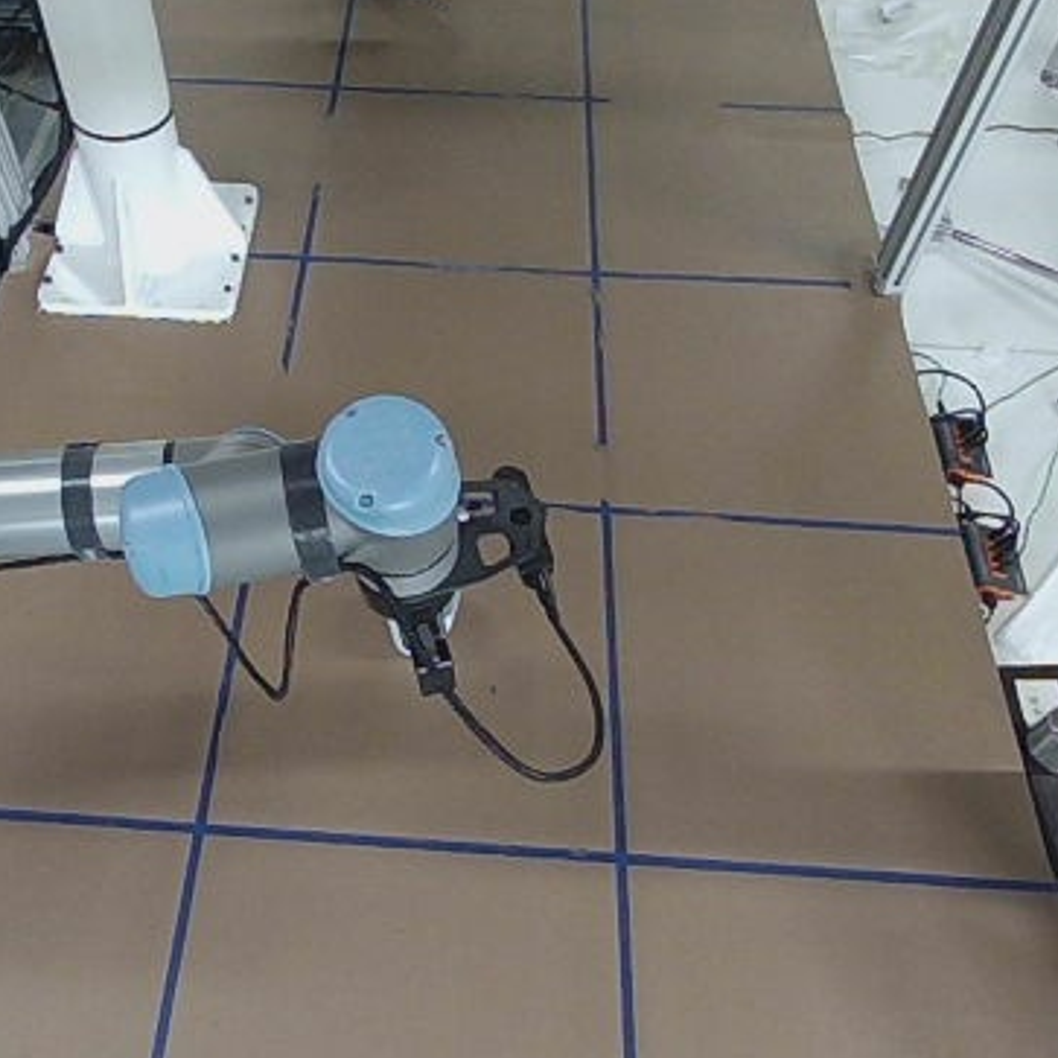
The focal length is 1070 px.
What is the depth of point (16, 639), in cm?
114.3
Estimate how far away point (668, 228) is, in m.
1.521
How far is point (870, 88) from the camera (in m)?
1.894
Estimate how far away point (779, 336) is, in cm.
140.0
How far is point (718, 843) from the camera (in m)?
1.015
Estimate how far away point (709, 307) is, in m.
1.432
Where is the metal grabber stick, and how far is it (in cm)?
(1027, 263), 163.1 cm
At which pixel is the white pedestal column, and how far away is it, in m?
(138, 228), 1.370 m
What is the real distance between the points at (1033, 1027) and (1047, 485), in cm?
73.2
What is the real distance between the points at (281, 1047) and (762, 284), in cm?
111.8
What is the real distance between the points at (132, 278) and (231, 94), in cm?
48.4
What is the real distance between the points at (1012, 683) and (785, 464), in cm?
33.9
